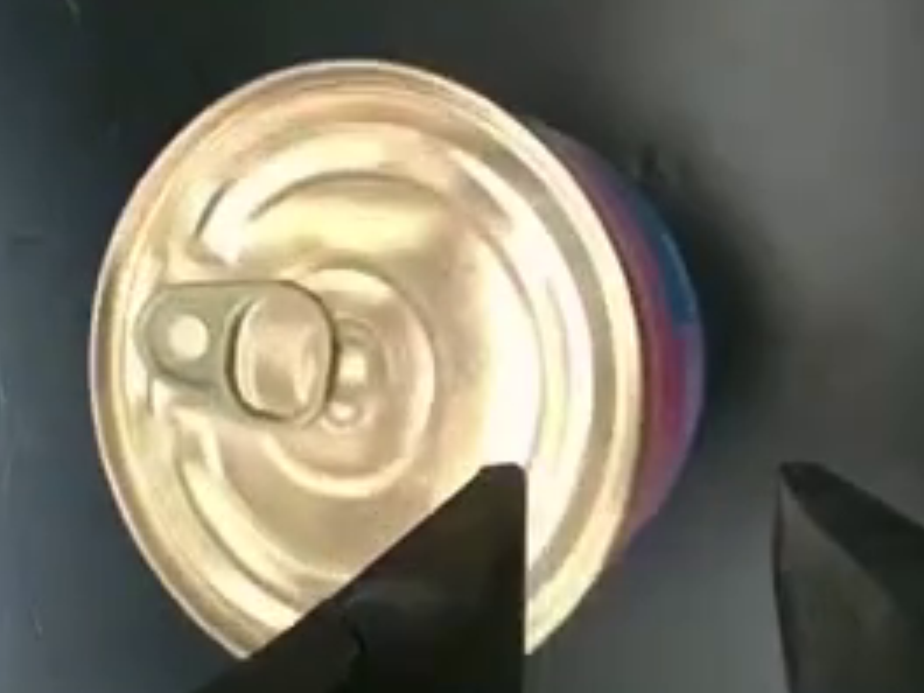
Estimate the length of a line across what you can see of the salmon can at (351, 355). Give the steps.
Real size: about 8.8 cm
Edges: (91, 361), (700, 347)
Size in the image = sqrt((700 - 91)^2 + (361 - 347)^2) = 609 px
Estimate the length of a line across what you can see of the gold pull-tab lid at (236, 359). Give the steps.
Real size: about 1.7 cm
Edges: (236, 285), (236, 411)
Size in the image = 411 - 285 = 126 px
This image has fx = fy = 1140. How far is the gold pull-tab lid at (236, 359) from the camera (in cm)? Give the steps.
Distance from the camera = focal length * real size / size in the image = 1140 * 1.7 / 126 = 15.4 cm
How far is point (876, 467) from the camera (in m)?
0.17
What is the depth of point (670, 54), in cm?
17.7
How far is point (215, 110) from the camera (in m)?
0.16
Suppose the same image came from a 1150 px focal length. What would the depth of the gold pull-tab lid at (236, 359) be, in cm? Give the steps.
Distance from the camera = focal length * real size / size in the image = 1150 * 1.7 / 126 = 15.5 cm
